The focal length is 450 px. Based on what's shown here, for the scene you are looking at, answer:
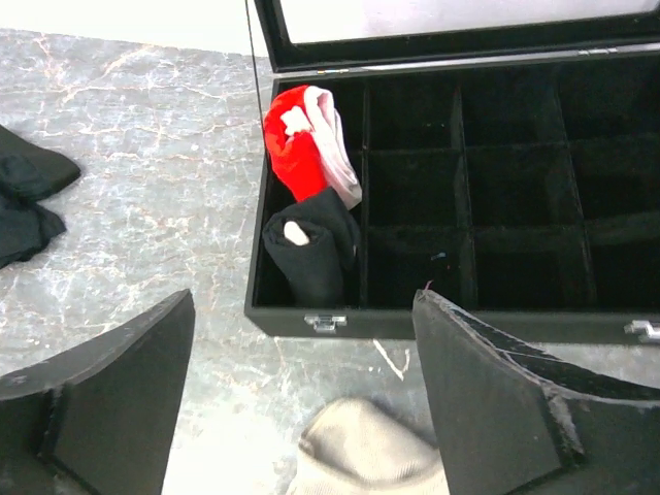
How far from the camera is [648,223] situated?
0.36m

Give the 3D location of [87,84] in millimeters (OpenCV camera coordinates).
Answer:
(-331, -222, 587)

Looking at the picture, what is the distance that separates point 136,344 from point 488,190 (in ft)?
1.26

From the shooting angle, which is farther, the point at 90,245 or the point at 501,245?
the point at 90,245

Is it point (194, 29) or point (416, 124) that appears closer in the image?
point (416, 124)

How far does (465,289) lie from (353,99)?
21.6 centimetres

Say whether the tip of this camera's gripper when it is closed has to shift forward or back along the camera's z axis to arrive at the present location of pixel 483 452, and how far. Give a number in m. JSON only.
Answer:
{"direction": "back", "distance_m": 0.056}

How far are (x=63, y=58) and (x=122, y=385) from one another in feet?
2.28

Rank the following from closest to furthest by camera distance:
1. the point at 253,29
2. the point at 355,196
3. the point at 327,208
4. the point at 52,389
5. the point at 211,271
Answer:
the point at 52,389 < the point at 327,208 < the point at 355,196 < the point at 211,271 < the point at 253,29

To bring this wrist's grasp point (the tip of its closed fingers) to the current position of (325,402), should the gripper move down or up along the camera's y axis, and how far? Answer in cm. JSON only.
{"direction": "down", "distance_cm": 11.5}

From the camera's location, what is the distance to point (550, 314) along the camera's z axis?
0.31 m

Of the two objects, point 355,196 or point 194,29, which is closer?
point 355,196

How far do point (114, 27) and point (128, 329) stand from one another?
0.66 metres

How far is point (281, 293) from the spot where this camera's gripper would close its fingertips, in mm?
235

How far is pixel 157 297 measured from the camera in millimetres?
441

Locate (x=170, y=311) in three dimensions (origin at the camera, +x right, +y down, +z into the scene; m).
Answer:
(-0.044, 0.018, 0.120)

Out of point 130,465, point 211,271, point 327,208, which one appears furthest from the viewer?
point 211,271

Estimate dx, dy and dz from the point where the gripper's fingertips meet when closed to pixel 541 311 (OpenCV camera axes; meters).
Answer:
(0.156, 0.028, 0.167)

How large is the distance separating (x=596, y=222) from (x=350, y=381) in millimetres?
238

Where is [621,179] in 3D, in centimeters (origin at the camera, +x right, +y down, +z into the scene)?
(24.4, -5.7, 38.4)

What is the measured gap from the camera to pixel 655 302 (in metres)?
0.36

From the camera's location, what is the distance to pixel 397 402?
0.37 m

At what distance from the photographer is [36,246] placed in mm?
463

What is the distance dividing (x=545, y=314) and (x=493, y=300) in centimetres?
6.9

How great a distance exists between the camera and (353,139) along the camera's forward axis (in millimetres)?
452

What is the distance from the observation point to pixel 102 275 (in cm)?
45.9

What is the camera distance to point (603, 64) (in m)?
0.40
